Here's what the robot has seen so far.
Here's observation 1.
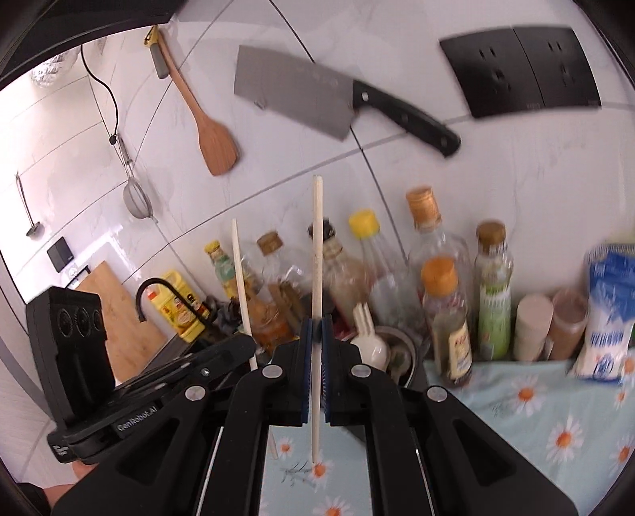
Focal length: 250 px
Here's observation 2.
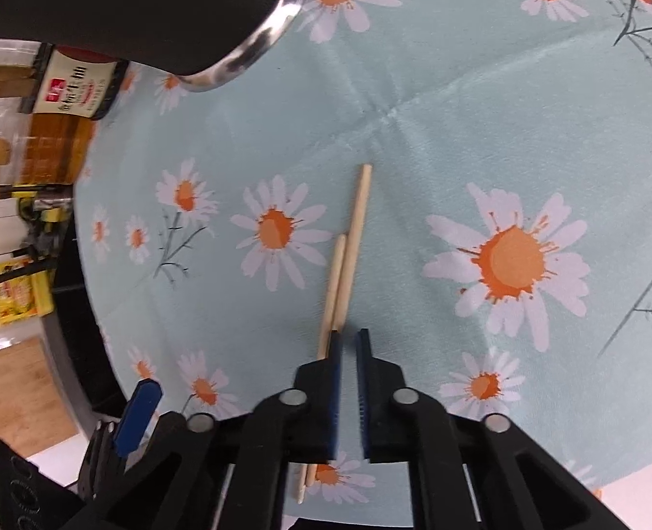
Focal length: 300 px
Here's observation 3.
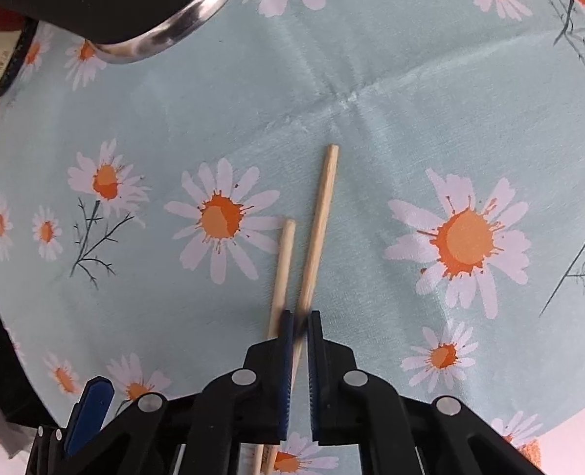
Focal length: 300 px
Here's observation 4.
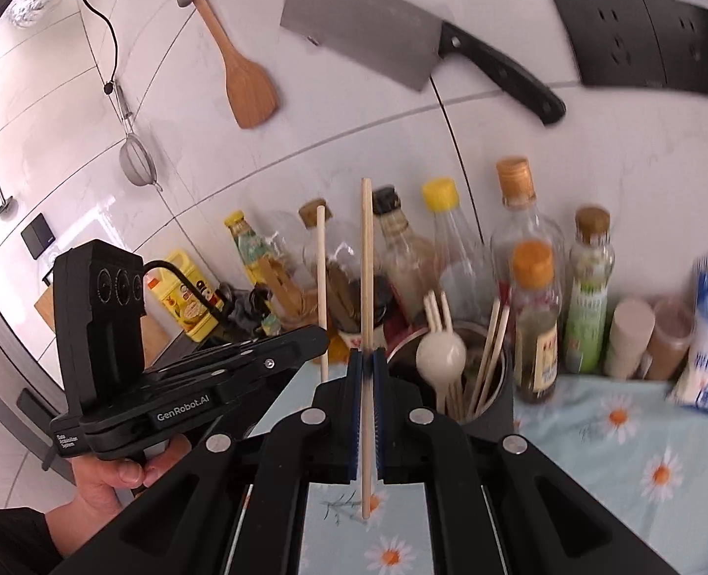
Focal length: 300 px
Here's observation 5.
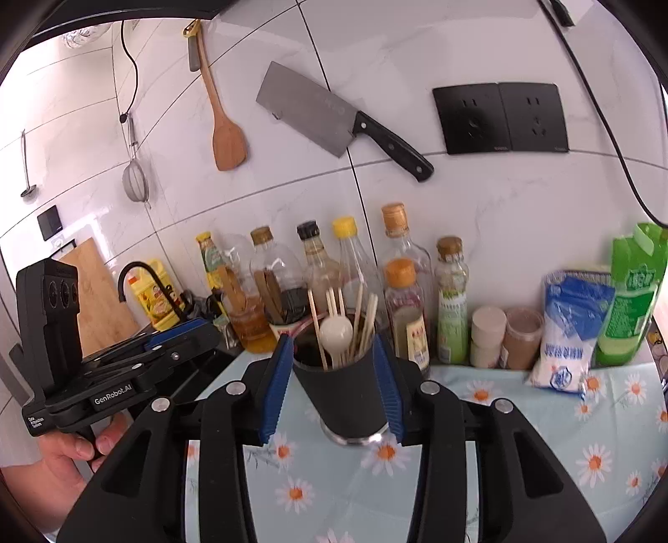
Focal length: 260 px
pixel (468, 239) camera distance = 0.32 m
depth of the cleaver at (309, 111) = 0.31 m
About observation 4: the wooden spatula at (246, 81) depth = 0.31 m
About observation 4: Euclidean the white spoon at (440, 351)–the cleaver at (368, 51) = 0.29 m
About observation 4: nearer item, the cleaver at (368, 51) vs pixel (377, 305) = the cleaver at (368, 51)
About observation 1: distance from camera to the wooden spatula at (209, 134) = 0.36 m
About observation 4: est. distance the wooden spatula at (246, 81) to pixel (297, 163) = 0.14 m
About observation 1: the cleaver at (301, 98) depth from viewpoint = 0.25 m
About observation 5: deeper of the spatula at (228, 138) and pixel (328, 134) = the spatula at (228, 138)
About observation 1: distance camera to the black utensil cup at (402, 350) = 0.22 m
